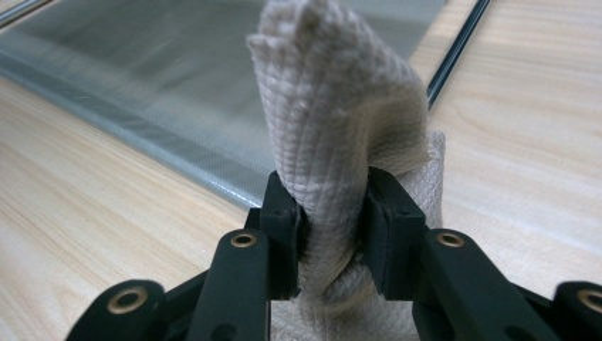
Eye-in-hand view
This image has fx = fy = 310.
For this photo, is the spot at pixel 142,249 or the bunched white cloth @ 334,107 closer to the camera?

bunched white cloth @ 334,107

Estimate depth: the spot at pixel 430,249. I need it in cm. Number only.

6.5

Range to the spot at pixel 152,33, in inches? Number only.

11.5

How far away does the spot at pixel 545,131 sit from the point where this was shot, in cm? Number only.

16.1

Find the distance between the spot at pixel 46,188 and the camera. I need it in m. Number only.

0.193

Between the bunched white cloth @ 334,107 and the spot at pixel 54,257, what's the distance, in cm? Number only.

17.5

